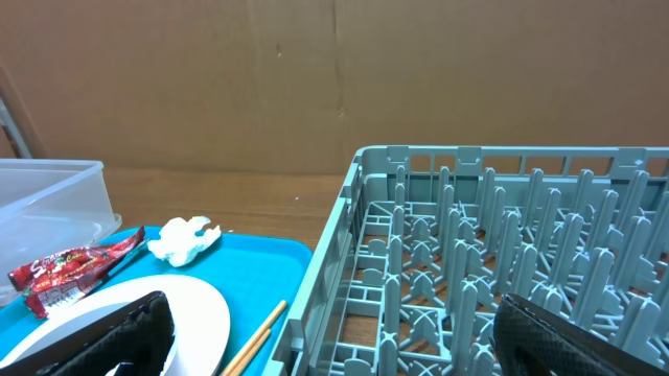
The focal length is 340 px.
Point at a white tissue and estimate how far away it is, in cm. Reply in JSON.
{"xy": [180, 245], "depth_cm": 40.7}
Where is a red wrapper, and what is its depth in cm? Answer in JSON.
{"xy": [56, 280], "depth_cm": 35.6}
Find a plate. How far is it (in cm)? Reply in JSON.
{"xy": [199, 306], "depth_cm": 32.8}
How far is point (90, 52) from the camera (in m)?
0.673
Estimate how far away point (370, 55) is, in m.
0.542
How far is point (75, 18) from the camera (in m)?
0.646
